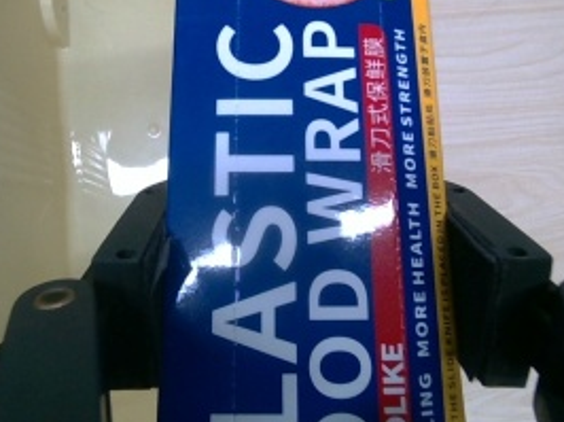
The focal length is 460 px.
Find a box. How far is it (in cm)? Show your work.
Pixel: (310, 353)
Opposite edges: (170, 182), (444, 182)
Apparent size = 444 − 170 = 274 px
Real size ≈ 5.1 cm
Depth = focal length × real size / apparent size = 460 × 5.1 / 274 = 8.6 cm
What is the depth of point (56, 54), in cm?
35.5
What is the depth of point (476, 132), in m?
0.395
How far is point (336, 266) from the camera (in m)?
0.081
